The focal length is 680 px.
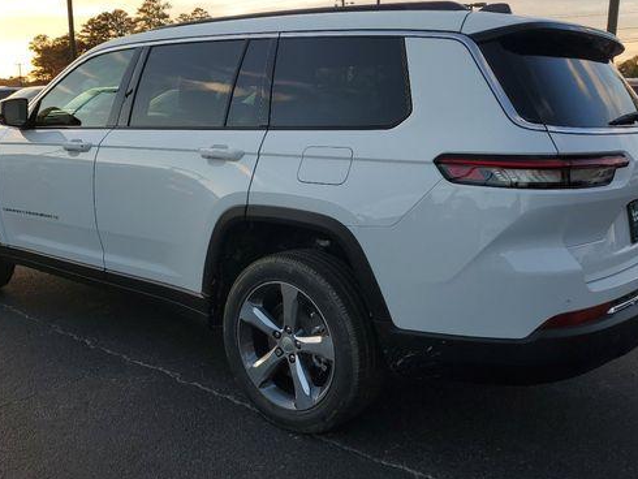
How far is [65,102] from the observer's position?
168 inches

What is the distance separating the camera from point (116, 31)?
2682 inches

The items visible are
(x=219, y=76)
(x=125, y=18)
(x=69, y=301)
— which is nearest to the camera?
(x=219, y=76)

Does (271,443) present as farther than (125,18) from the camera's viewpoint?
No

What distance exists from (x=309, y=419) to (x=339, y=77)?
1.53 m

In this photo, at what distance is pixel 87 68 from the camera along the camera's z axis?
4.19 meters

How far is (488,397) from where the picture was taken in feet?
11.6

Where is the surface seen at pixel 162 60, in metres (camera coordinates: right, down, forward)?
(-0.89, -1.01, 3.77)

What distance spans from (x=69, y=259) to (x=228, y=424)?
1.67m

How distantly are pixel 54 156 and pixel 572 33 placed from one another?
2.99 meters

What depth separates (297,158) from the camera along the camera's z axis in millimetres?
2949

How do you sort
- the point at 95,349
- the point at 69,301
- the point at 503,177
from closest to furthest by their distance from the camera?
the point at 503,177 < the point at 95,349 < the point at 69,301

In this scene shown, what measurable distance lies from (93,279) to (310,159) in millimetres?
1875

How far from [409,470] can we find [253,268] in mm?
1106

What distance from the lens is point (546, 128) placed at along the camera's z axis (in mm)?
2505

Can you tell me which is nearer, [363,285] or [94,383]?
[363,285]

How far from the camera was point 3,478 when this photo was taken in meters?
2.73

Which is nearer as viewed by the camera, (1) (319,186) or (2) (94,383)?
(1) (319,186)

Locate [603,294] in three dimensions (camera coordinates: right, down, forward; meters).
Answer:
(1.09, 0.21, 2.63)

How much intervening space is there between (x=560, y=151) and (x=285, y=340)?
1.44m

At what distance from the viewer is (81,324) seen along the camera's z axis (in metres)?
4.51

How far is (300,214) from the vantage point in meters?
2.91

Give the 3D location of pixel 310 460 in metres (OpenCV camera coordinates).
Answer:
(-0.04, 0.94, 2.91)
